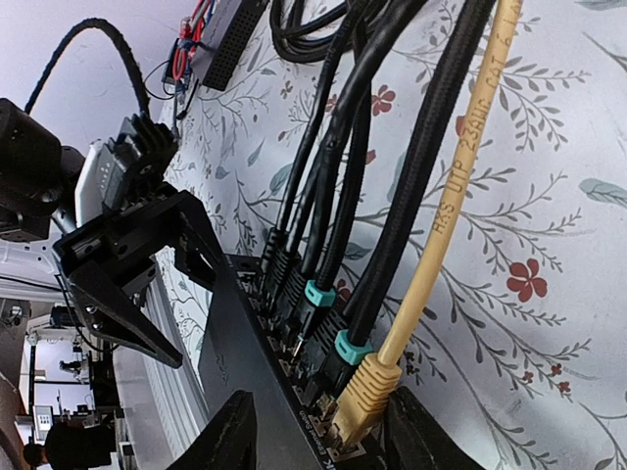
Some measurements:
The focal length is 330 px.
1. To slide the black power adapter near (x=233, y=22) away from the yellow plug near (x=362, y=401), which way should I push it, left or right, from the camera's view?
left
2. If this photo were mirrored top-to-bottom, would the yellow plug appear on the left or right of the black power adapter?
right
3. With image rows numbered from the top starting at zero, is the row number of the black power adapter smaller than that of the yellow plug?
yes
